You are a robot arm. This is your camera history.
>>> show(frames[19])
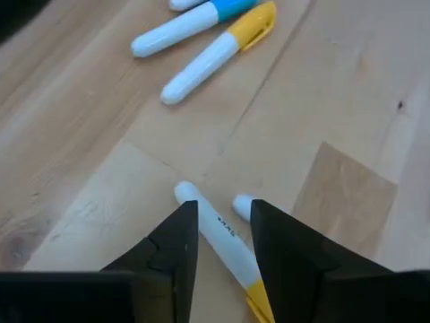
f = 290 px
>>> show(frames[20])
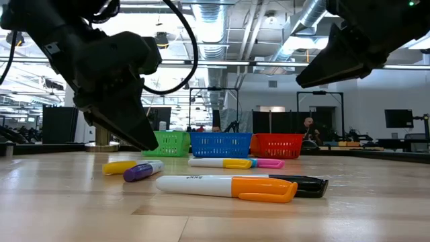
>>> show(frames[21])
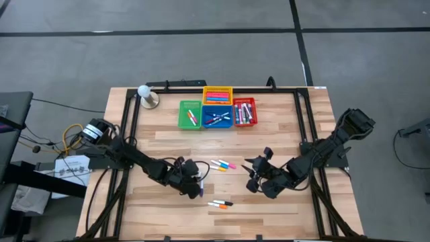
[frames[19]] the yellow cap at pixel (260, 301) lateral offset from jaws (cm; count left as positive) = -1.4
